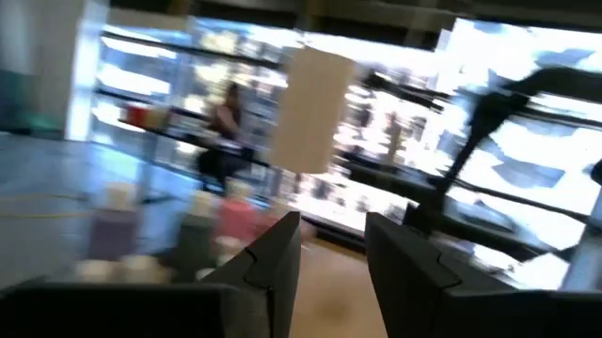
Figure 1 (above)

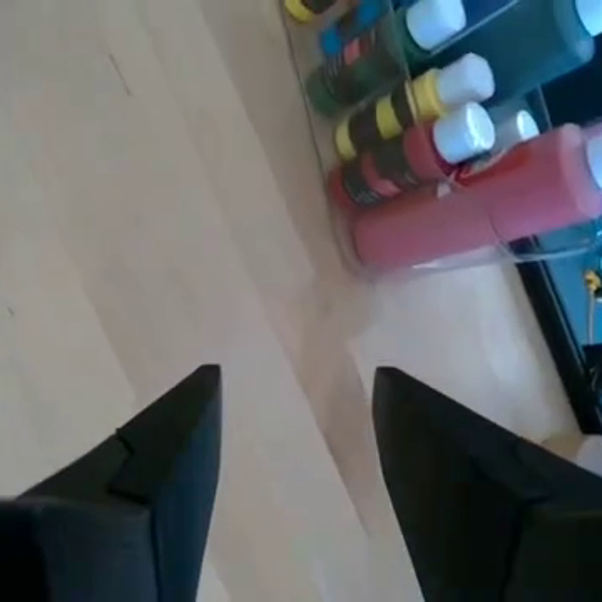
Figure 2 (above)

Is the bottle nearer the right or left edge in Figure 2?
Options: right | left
right
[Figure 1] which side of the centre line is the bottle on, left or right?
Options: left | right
left
